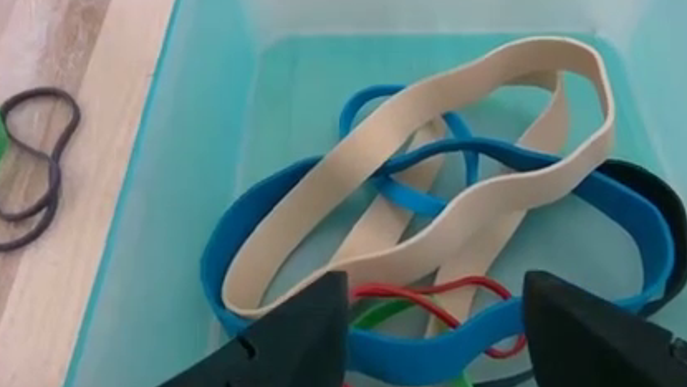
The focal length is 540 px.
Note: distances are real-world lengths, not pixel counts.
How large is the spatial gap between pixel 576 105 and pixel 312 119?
11.3 centimetres

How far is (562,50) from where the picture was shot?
0.620ft

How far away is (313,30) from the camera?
0.825 ft

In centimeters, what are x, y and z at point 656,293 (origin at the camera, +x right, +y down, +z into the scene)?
(9.7, 3.1, 15.8)

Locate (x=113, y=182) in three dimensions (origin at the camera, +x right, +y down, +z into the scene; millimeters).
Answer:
(-88, -4, 213)

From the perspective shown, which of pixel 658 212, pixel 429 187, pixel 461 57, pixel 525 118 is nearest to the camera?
pixel 658 212

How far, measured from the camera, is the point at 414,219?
184mm

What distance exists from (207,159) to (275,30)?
3.39 inches

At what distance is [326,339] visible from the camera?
0.274 feet

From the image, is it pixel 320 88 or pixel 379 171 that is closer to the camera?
pixel 379 171

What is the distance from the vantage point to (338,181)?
18.5 centimetres

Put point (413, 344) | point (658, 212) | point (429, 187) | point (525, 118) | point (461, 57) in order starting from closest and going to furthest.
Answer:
point (413, 344) → point (658, 212) → point (429, 187) → point (525, 118) → point (461, 57)

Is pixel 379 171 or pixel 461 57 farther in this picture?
pixel 461 57

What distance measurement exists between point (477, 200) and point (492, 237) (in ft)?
0.094

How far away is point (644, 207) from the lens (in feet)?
0.548

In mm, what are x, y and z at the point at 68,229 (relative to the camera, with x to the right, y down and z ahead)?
(-100, 13, 203)

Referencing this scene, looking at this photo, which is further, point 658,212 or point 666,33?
point 666,33

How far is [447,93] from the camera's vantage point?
0.655 ft

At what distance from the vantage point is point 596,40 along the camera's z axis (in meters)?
0.242

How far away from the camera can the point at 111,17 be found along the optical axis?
269 mm

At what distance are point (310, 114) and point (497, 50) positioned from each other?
0.080 metres

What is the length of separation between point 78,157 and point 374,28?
0.138 meters
